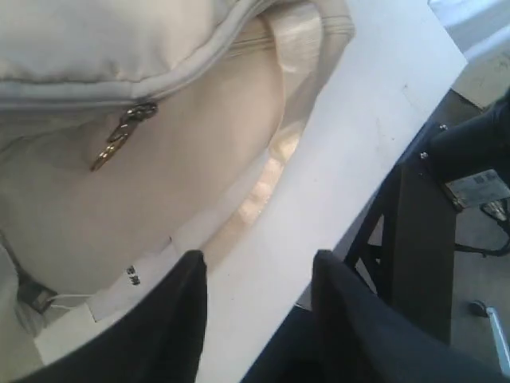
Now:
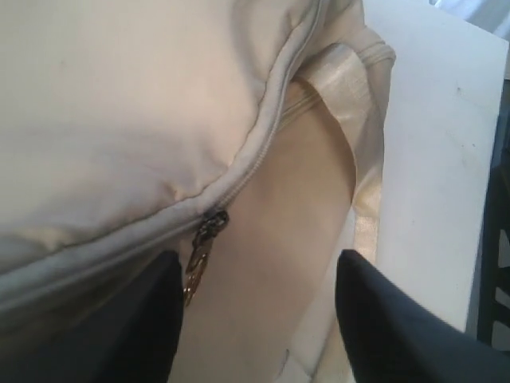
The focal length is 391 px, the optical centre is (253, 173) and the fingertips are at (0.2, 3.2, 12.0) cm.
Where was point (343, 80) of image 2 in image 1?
[300, 37]
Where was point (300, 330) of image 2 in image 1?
[186, 227]
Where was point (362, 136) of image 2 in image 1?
[298, 91]
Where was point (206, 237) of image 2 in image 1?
[132, 119]
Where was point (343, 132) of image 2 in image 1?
[283, 81]
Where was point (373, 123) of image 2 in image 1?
[311, 85]
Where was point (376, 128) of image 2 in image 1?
[312, 90]
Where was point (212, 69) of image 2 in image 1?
out of view
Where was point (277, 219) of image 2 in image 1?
[202, 131]
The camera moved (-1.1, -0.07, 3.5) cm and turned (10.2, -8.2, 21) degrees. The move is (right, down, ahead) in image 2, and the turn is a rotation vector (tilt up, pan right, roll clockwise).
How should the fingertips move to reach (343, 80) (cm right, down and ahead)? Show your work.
In image 1: (300, 37)
Lens distortion: small
Without the rotation = (300, 37) rotated by (-10.2, 8.2, -21) degrees = (315, 91)
Disparity in x = 315 - 343 = -28 px
Pixels from centre = 315 - 253 = 62 px
Depth = (focal length * move right - pixels from centre * move ahead) / disparity = (391 * (-1.1) - 62 * 3.5) / (-28) = (-430.1 - 217) / (-28) = -647.1 / (-28) = 23.1 cm
Right of the camera = (x - centre x) * depth / focal length = (343 - 253) * 23.1 / 391 = 5.3 cm
Down from the camera = (y - centre y) * depth / focal length = (80 - 173) * 23.1 / 391 = -5.5 cm
Offset = (right, down, depth) - fingertips = (5.3, -5.5, 23.1) - (0.2, 3.2, 12.0) = (5.1, -8.7, 11.1) cm
If I closed now, would that point be between the fingertips? no
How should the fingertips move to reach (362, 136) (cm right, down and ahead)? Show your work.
In image 1: (298, 91)
Lens distortion: small
Without the rotation = (298, 91) rotated by (-10.2, 8.2, -21) degrees = (333, 139)
Disparity in x = 333 - 362 = -29 px
Pixels from centre = 333 - 253 = 80 px
Depth = (focal length * move right - pixels from centre * move ahead) / disparity = (391 * (-1.1) - 80 * 3.5) / (-29) = (-430.1 - 280) / (-29) = -710.1 / (-29) = 24.5 cm
Right of the camera = (x - centre x) * depth / focal length = (362 - 253) * 24.5 / 391 = 6.8 cm
Down from the camera = (y - centre y) * depth / focal length = (136 - 173) * 24.5 / 391 = -2.3 cm
Offset = (right, down, depth) - fingertips = (6.8, -2.3, 24.5) - (0.2, 3.2, 12.0) = (6.6, -5.5, 12.5) cm
If I closed now, would that point be between the fingertips? no
